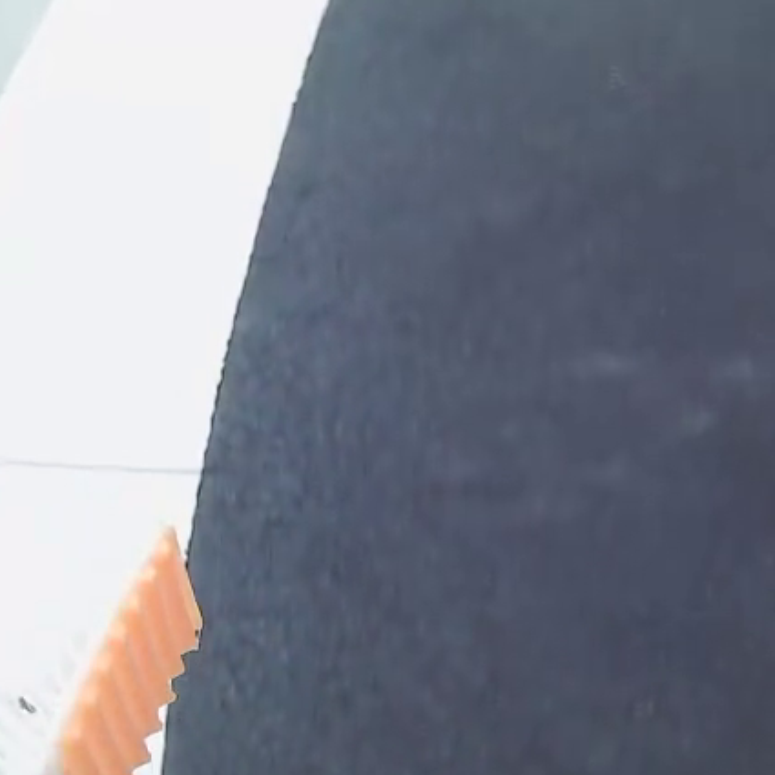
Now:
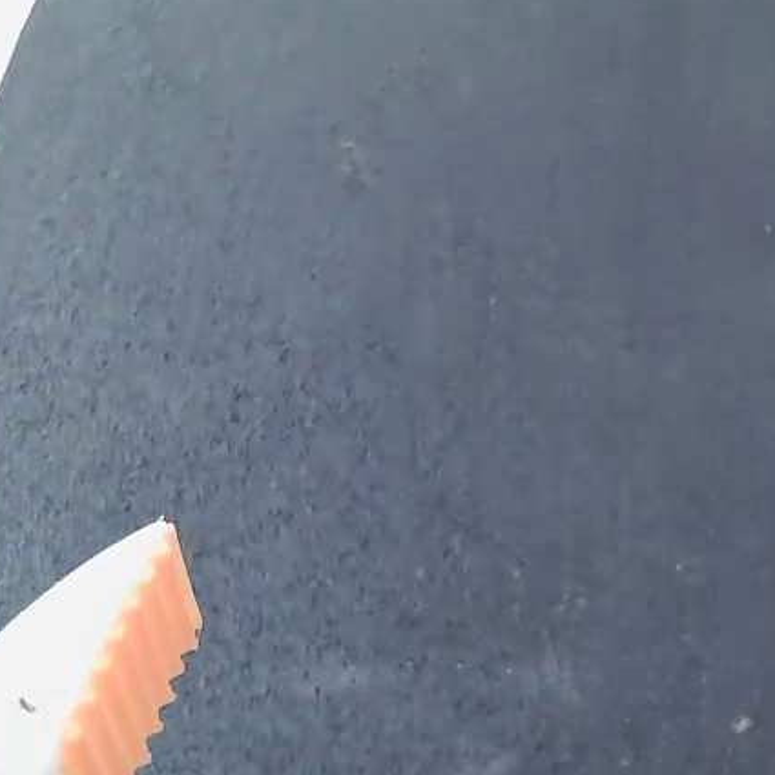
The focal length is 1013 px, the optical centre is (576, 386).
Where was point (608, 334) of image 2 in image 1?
out of view
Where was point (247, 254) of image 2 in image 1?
[546, 126]
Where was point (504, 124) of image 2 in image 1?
[715, 66]
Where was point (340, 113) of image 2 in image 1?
[605, 48]
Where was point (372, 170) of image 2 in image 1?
[630, 85]
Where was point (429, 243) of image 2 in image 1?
[668, 130]
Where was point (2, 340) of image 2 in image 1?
[356, 165]
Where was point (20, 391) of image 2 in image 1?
[374, 196]
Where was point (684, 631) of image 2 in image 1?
out of view
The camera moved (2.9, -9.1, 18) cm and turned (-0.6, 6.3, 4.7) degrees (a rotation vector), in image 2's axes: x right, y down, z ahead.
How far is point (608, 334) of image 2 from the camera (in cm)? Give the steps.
In image 1: out of view, so can't triangulate
Depth by eye ≈ 31.1 cm
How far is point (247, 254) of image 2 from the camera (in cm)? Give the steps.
In image 1: (546, 126)
Lens distortion: too large to triangulate
Depth by eye ≈ 32.4 cm
